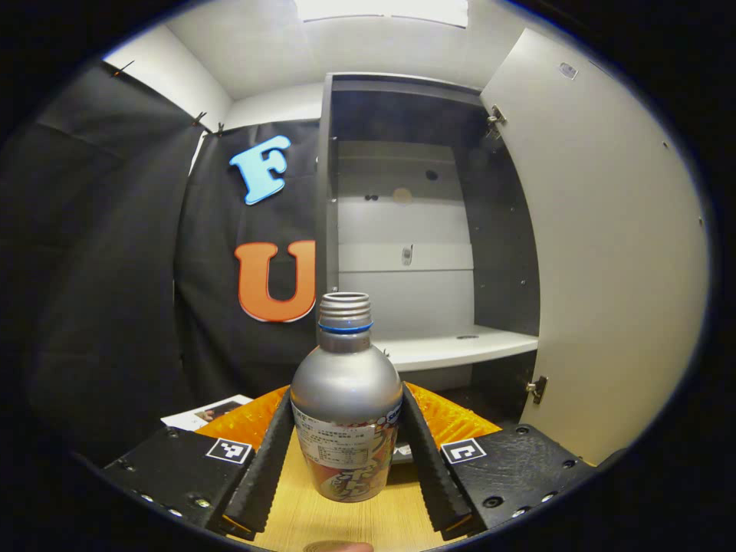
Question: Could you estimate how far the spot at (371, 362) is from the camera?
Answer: 11.1 cm

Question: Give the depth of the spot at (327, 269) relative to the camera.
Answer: 29.6 cm

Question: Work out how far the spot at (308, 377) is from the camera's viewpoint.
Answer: 10.5 cm

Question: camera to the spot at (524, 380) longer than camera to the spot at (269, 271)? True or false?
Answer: false

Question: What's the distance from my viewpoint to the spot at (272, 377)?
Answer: 66.2 cm

